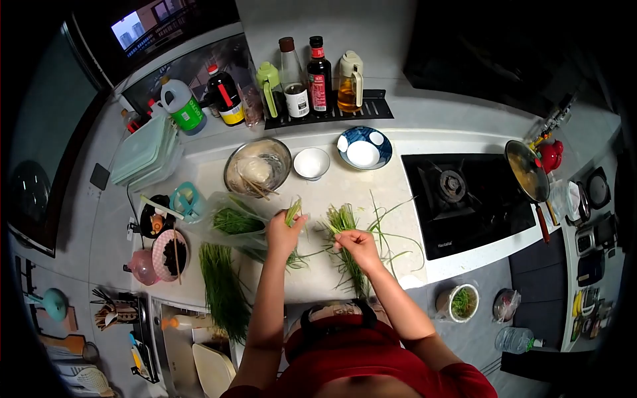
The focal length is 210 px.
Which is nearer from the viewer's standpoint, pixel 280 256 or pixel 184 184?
pixel 280 256

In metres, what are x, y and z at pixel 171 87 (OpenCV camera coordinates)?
(-0.539, -0.417, 0.518)

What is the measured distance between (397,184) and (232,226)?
2.016 ft

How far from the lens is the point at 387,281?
0.377 metres

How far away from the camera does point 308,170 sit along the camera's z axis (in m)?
0.749

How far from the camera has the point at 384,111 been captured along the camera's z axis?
1.936 ft

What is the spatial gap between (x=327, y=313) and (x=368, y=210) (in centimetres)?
37.8

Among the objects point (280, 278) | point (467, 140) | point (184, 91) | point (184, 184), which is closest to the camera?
point (280, 278)

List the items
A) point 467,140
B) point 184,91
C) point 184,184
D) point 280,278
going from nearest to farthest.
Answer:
1. point 280,278
2. point 184,91
3. point 184,184
4. point 467,140

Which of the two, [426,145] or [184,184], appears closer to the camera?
[184,184]

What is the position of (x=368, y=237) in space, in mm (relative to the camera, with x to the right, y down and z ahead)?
(105, 78, 418)

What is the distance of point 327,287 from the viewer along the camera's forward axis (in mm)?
612

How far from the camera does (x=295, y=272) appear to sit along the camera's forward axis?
63.2 centimetres

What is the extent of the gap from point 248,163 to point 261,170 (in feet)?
0.179

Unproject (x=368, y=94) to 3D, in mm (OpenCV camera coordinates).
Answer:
(173, -366, 622)

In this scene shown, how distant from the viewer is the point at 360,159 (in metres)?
0.770

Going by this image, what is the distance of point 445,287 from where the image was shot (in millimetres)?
1243

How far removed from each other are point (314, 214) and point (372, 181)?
251mm

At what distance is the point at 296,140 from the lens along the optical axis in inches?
31.64

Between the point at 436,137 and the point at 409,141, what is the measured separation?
0.145 meters

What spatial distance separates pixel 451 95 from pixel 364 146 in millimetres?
450

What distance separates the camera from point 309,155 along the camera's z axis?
735 millimetres
